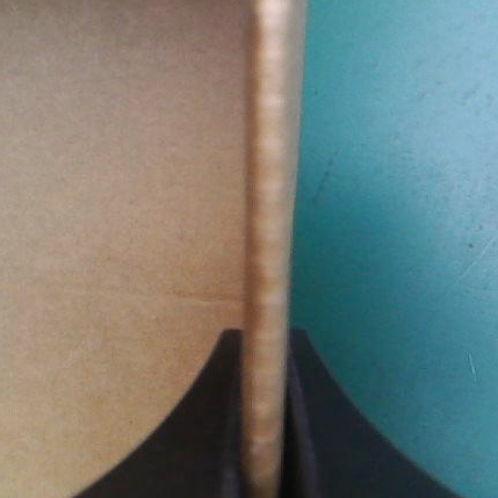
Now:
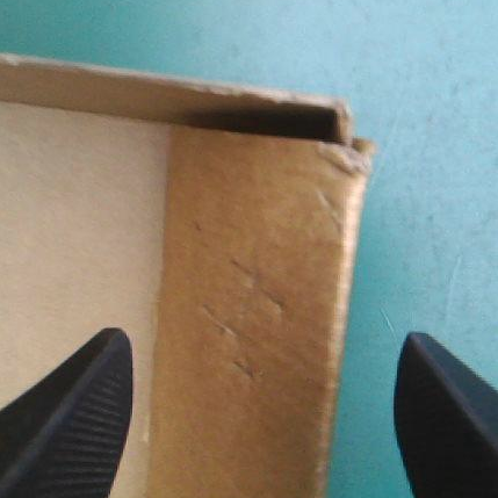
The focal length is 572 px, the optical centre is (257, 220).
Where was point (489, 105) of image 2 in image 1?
out of view
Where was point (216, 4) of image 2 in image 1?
[391, 97]
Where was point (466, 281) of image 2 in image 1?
out of view
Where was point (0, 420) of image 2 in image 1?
on the gripper
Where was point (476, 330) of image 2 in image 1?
out of view
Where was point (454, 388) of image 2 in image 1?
on the gripper
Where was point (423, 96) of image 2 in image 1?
out of view
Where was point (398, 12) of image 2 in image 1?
out of view
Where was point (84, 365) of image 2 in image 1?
on the gripper
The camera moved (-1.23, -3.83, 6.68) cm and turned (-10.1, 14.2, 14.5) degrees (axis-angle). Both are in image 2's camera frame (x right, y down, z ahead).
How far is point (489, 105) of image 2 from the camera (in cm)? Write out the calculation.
In image 1: out of view, so can't triangulate
Depth ≈ 21.0 cm
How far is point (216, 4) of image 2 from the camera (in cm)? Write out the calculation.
In image 1: (391, 97)
Lens distortion: small
With the camera's turn undone = (391, 97) rotated by (10.1, -14.2, -14.5) degrees = (202, -23)
Disparity in y = -23 − 4 = -27 px
Pixels from centre = -23 − 220 = -243 px
Depth = (focal length × move down − pixels from centre × move ahead) ÷ disparity = (572 × (-3.83) − (-243) × 6.68) ÷ (-27) = (-2190.76 − (-1623.24)) ÷ (-27) = -567.52 ÷ (-27) = 21.0 cm
